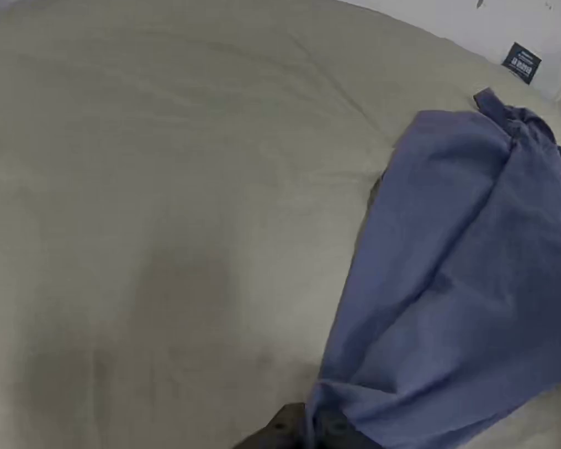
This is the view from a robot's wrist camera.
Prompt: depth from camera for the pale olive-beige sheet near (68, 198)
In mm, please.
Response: Close to 160 mm.

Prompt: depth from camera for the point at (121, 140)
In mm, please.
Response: Close to 196 mm.

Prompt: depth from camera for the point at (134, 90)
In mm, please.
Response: Close to 238 mm.

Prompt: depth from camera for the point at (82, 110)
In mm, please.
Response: Close to 214 mm.

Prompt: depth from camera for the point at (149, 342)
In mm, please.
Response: Close to 127 mm.

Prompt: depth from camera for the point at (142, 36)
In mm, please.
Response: Close to 327 mm.

